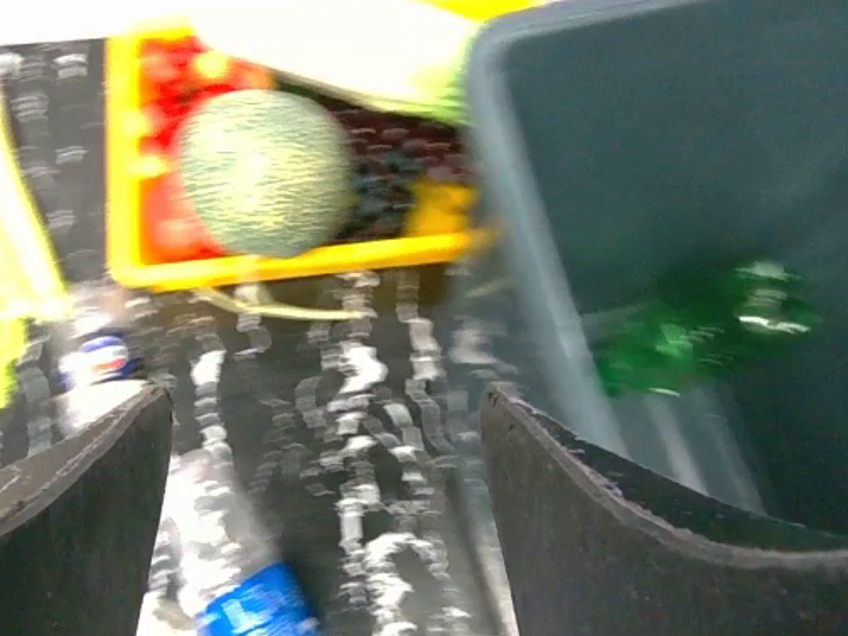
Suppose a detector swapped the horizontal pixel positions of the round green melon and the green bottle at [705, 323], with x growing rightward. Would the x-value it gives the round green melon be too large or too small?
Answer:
Too large
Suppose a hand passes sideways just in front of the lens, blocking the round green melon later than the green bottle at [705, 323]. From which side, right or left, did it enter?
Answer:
Right
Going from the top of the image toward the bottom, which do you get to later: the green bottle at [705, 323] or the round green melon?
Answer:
The green bottle
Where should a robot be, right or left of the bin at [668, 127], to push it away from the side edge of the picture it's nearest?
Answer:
Right
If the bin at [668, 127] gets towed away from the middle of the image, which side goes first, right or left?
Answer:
Right
